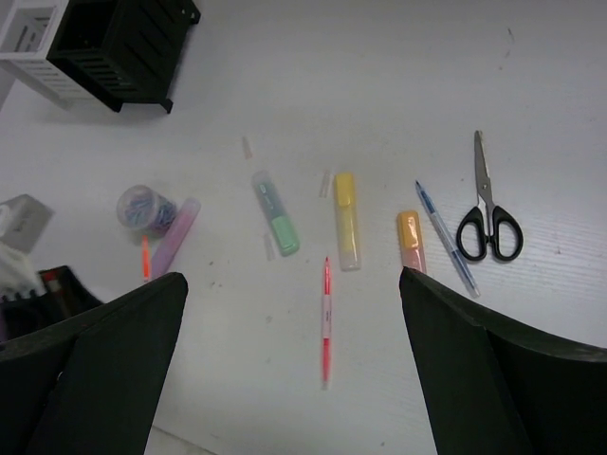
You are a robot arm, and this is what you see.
[request] Would a 4.7 inches advance of the TCP along its approach vector fall short of the green marker?
[reply] yes
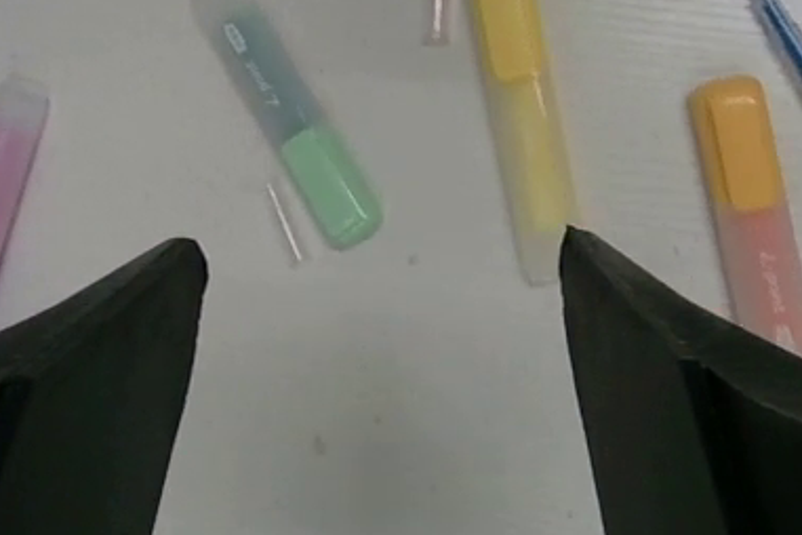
[request] Would a 9 inches advance of the TCP along its approach vector fall short of the yellow marker at (512,49)?
[reply] no
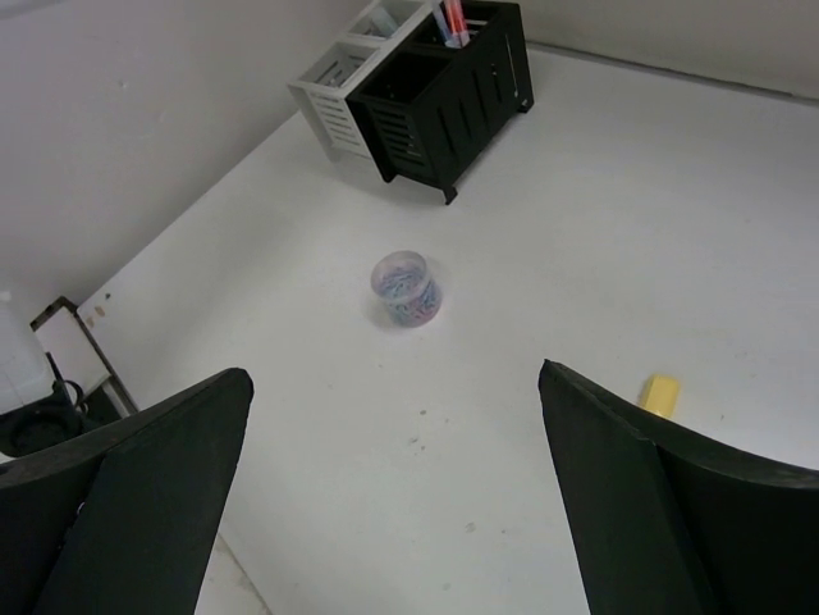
[request] Would a 6 inches advance of the TCP along its approach vector fall short of the yellow marker?
[reply] no
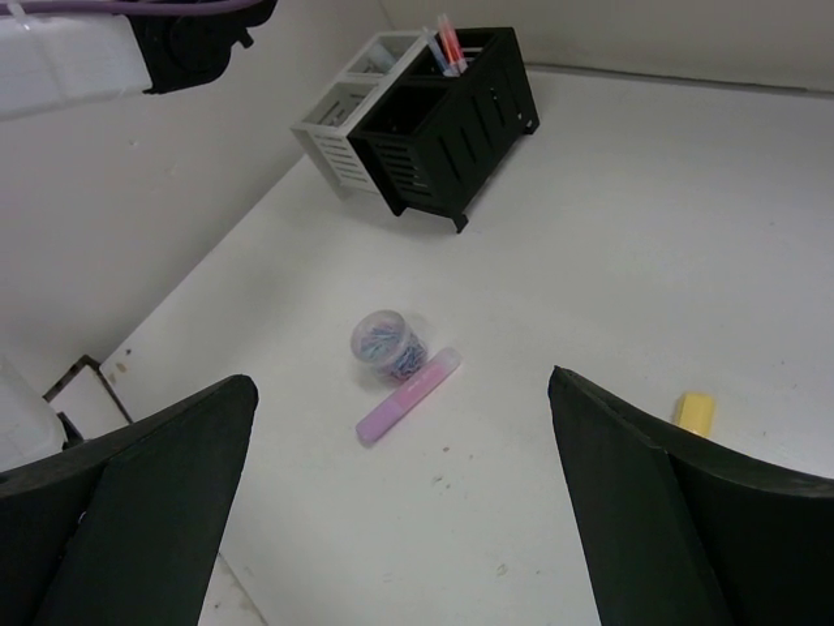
[request] Would a 10 inches advance of the TCP along its approach vector fall short of the purple marker at (445,364)?
[reply] no
